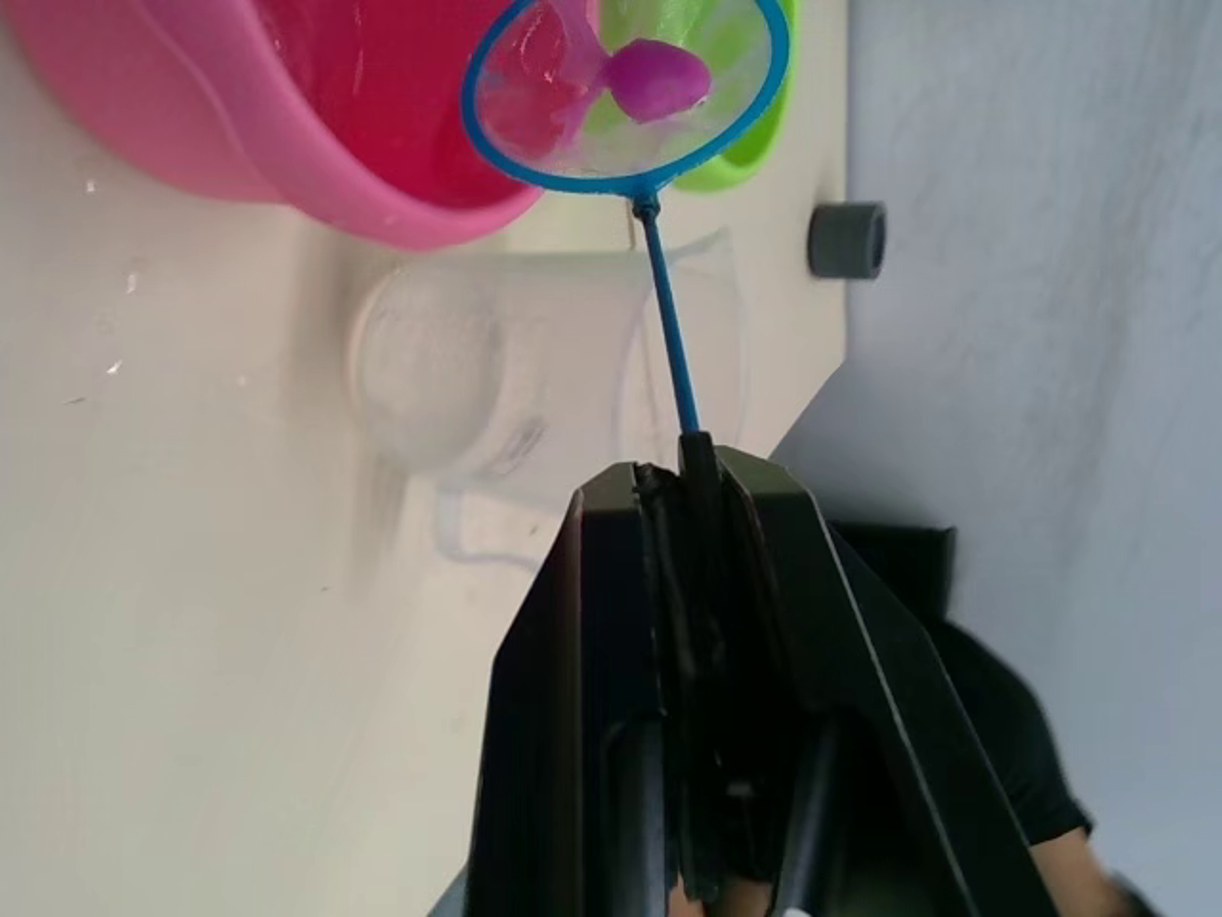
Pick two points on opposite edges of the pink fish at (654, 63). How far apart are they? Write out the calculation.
True size ≈ 3.3 cm
Opposite edges: (564, 60), (705, 65)
Size in pixels = sqrt((705 - 564)^2 + (65 - 60)^2) = 141 px
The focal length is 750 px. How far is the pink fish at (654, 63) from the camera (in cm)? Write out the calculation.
Depth = focal length * true size / size in pixels = 750 * 3.3 / 141 = 17.6 cm
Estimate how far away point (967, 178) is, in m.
0.71
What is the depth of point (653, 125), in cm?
16.6
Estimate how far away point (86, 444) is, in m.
0.19
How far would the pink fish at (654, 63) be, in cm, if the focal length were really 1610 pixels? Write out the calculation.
Depth = focal length * true size / size in pixels = 1610 * 3.3 / 141 = 37.7 cm
